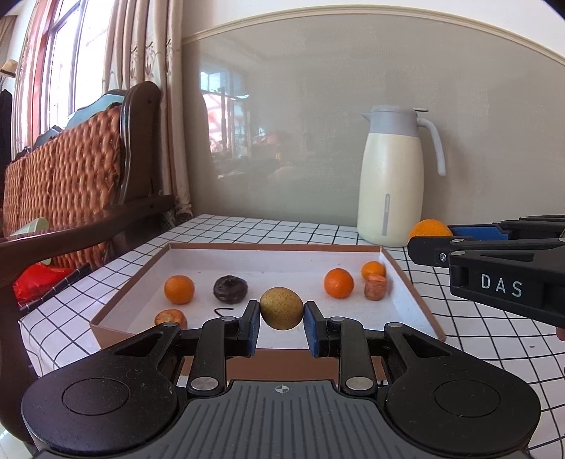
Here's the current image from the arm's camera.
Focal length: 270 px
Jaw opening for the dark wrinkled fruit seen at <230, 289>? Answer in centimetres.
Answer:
4.2 centimetres
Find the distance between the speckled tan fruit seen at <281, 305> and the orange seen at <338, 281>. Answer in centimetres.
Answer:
19.7 centimetres
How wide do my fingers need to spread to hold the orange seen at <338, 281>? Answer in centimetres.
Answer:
3.9 centimetres
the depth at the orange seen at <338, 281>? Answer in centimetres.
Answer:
32.6 centimetres
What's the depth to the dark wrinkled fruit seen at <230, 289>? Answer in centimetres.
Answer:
31.9 centimetres
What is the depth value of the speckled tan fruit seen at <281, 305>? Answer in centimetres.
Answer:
14.3 centimetres
